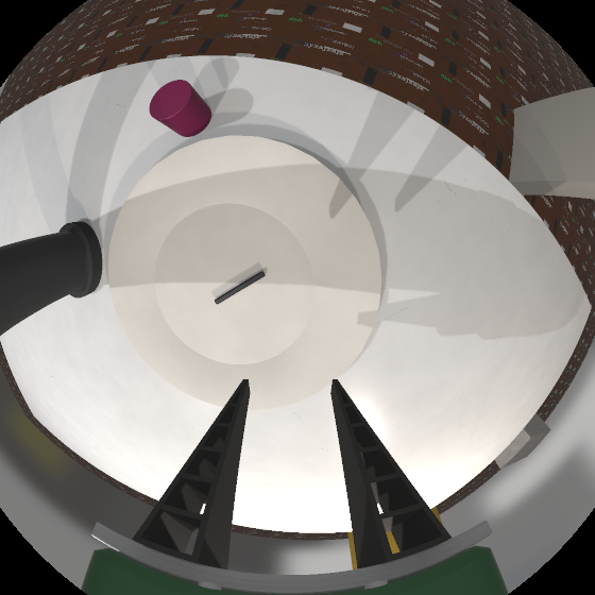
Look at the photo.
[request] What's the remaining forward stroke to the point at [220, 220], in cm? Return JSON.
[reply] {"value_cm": 10}
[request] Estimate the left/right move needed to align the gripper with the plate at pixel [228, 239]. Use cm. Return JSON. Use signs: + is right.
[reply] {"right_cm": -5}
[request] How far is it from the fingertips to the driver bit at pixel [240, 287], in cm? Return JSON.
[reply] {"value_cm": 10}
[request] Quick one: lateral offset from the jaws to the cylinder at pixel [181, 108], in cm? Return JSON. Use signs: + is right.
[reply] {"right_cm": -8}
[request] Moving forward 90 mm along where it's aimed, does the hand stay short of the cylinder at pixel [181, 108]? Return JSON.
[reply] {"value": false}
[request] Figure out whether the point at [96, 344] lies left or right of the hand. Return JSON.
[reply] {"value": "left"}
